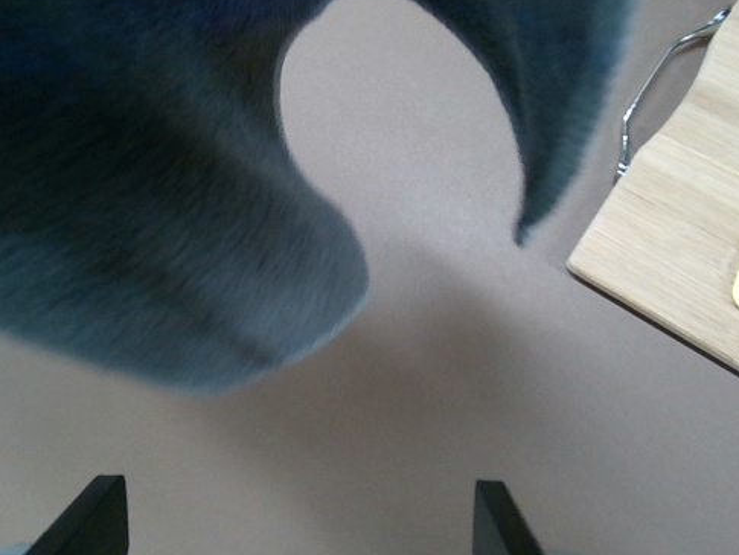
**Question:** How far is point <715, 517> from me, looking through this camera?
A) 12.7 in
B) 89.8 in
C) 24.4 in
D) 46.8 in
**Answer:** A) 12.7 in

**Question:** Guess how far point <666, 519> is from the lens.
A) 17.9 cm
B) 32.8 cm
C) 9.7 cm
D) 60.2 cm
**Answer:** B) 32.8 cm

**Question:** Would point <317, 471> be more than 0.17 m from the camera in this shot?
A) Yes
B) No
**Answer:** A) Yes

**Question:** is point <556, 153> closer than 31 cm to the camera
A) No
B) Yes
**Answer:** B) Yes

